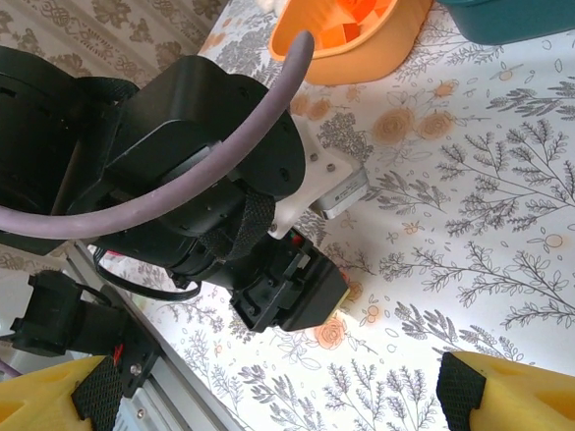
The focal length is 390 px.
Query: to reach the orange brick @ (338,34) the gripper should move how much each direction in its frame
Measure in inches.
Result: 2.9 right, 3.3 up, 15.9 forward
Query: Compared with the jaws, is the orange tub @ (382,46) on the left or the right?
Result: right
Query: How far back from the lens is the orange tub in inches?
Result: 14.0
